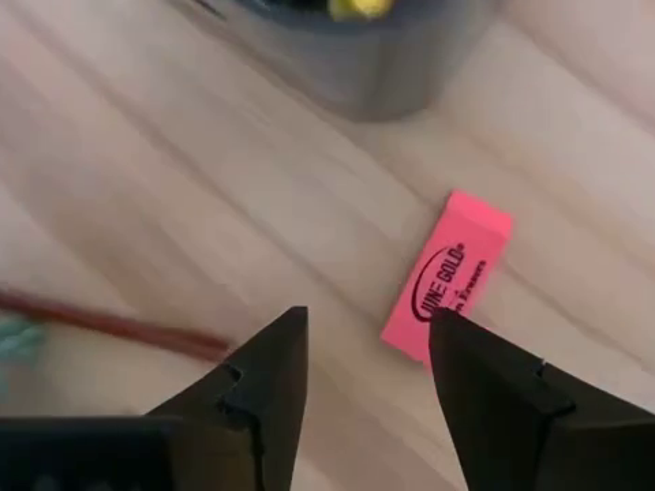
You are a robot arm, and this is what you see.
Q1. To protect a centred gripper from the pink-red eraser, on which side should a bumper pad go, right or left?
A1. Right

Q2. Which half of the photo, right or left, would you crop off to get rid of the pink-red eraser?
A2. Right

